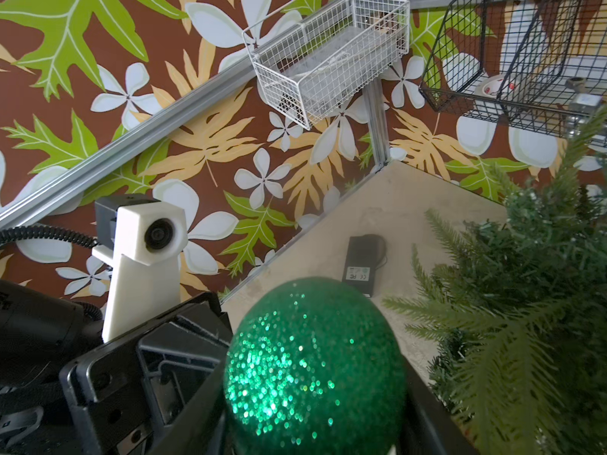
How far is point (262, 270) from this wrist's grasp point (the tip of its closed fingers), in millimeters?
669

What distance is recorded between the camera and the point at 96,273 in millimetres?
531

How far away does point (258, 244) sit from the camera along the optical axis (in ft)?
2.400

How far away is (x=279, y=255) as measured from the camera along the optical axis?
30.17 inches

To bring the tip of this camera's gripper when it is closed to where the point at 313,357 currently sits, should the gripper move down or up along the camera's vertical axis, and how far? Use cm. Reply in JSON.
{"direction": "up", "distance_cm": 1.9}

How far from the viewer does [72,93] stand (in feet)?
1.289

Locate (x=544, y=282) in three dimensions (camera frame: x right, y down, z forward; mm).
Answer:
(168, 35, 173)

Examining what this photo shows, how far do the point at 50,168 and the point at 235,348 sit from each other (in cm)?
52.9

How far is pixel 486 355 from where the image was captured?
0.475ft

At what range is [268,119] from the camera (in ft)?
1.911

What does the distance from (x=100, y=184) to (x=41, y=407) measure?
374mm

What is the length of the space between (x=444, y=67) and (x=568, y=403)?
0.554 metres

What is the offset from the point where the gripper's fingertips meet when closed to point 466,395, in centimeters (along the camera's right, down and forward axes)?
(8.2, 3.1, 3.5)

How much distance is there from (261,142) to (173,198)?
223 mm

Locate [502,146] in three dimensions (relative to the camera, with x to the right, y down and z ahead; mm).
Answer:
(401, -153, 504)

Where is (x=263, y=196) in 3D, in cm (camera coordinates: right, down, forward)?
(-10.3, -7.5, 67.1)

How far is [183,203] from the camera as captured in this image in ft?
1.841

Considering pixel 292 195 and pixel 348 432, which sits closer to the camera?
pixel 348 432

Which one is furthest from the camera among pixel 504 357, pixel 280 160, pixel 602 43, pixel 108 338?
pixel 280 160

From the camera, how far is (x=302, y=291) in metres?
0.076

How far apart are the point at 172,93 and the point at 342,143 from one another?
441mm

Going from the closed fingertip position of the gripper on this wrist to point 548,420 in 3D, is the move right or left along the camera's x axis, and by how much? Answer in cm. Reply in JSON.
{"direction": "right", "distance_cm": 11.1}

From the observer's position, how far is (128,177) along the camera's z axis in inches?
18.98

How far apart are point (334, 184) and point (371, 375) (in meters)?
0.744

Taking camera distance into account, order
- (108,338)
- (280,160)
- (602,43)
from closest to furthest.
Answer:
(108,338), (602,43), (280,160)

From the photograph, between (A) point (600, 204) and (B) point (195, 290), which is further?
(B) point (195, 290)

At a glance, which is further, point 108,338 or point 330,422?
point 108,338
